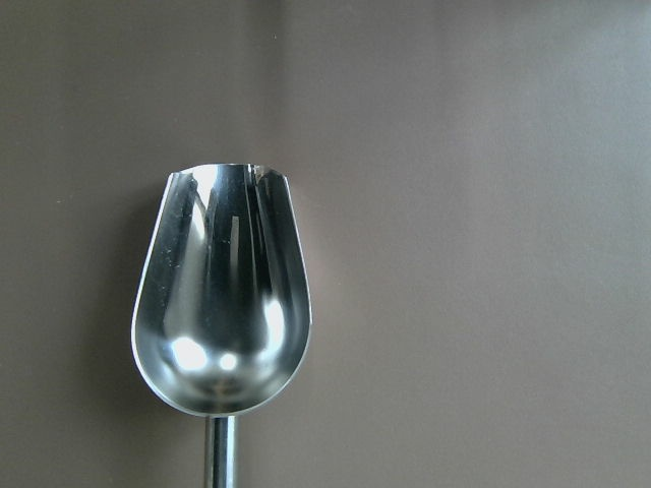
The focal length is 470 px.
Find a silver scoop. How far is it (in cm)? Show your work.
Pixel: (222, 315)
Opposite edges: (135, 307), (307, 341)
Size in pixels = sqrt((307 - 135)^2 + (341 - 307)^2) = 175 px
Real size ≈ 9.7 cm
Distance = focal length * real size / size in pixels = 470 * 9.7 / 175 = 26.1 cm
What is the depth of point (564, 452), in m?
0.304
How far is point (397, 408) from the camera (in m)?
0.301
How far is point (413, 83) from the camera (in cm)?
30.6
